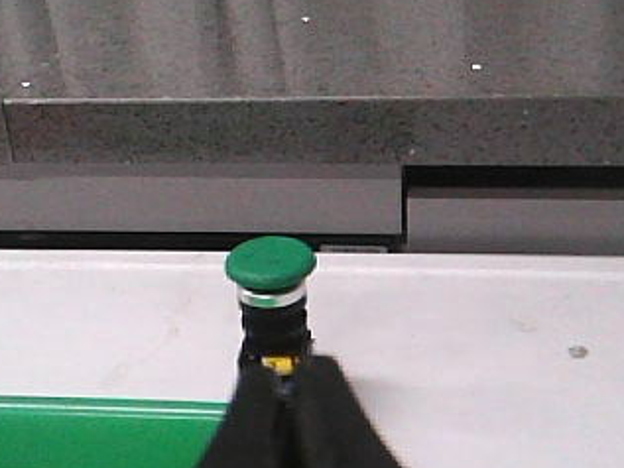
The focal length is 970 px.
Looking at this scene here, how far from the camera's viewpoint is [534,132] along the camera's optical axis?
1.654 feet

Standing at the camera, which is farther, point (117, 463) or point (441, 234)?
point (441, 234)

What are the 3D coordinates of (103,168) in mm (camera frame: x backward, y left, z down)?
(-557, 121, -38)

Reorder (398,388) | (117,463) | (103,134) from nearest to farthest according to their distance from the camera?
(117,463) < (398,388) < (103,134)

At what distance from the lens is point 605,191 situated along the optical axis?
53.7 centimetres

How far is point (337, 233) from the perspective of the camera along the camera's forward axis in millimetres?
572

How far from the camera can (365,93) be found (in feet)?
1.695

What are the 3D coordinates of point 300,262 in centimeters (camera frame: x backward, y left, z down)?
(-39.9, 0.5, 1.2)

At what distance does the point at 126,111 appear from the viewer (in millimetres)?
529

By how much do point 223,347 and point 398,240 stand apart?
0.448ft

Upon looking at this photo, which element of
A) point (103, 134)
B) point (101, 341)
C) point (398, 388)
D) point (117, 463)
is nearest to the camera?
point (117, 463)

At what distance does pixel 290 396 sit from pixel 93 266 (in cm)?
48.0

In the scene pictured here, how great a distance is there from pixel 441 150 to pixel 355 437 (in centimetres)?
43.2

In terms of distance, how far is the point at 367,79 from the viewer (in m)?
0.537

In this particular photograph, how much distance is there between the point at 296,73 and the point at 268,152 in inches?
2.11

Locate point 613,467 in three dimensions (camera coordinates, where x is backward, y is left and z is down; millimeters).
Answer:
(-398, -119, 92)

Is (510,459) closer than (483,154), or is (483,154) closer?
(510,459)

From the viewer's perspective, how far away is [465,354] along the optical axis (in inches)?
18.43

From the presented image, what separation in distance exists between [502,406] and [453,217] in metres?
0.144

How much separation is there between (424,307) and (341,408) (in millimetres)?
409

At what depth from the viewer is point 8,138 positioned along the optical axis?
54.7 centimetres

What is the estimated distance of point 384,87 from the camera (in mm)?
521

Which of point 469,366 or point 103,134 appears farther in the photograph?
point 103,134
